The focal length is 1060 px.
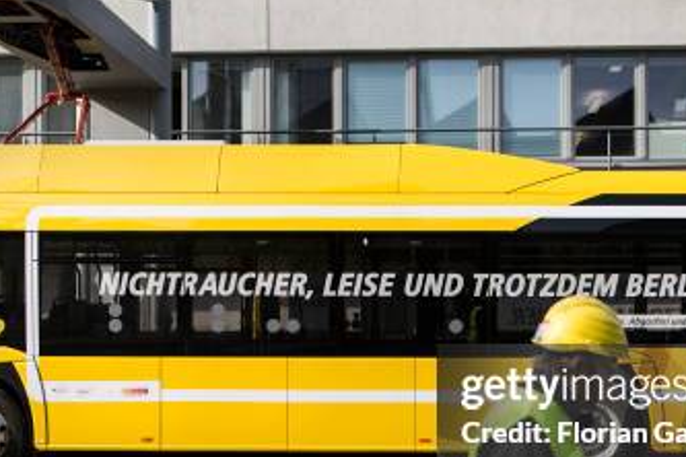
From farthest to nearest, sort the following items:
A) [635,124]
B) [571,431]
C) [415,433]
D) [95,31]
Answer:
[635,124] → [95,31] → [415,433] → [571,431]

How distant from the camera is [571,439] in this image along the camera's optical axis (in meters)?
3.01

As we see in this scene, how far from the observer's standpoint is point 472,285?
400 inches

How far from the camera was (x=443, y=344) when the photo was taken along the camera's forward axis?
10.1m

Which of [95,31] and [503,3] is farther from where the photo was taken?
[503,3]

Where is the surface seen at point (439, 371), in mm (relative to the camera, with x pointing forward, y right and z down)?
(10039, 921, 1365)

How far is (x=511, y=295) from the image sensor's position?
33.2 ft

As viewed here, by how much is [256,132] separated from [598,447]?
10.1m

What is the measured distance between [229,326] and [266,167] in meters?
1.62

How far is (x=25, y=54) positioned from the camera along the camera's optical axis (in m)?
15.9

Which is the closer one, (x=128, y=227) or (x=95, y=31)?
(x=128, y=227)

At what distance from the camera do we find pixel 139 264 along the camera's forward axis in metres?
10.2

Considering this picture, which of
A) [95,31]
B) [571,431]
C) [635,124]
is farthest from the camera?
[635,124]

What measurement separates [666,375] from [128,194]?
546 cm

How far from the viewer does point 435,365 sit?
10049mm

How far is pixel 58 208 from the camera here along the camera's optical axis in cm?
1027

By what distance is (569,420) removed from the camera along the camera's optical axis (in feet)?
9.98

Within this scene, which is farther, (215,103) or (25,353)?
(215,103)

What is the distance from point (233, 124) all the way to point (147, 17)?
7.91 feet

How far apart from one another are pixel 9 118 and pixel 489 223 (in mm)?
11622

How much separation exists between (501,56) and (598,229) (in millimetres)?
9093

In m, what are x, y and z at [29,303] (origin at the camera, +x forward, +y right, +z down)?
(10.14, -3.03, 0.73)

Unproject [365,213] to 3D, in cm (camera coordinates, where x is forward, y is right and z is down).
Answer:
(1027, 22, -15)
